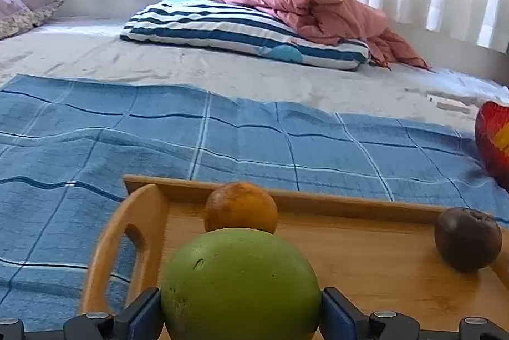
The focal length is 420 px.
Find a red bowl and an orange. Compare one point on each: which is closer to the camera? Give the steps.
Red bowl: at (493, 116), depth ≈ 57.8 cm
Orange: at (240, 204), depth ≈ 28.6 cm
Compare the depths: 28.6 < 57.8
Closer to the camera: orange
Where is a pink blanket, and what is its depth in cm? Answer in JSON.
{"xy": [324, 16], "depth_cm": 106.5}
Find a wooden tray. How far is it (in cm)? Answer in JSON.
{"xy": [373, 249], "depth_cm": 33.4}
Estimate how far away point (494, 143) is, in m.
0.554
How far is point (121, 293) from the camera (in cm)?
24.5
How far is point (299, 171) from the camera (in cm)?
45.3
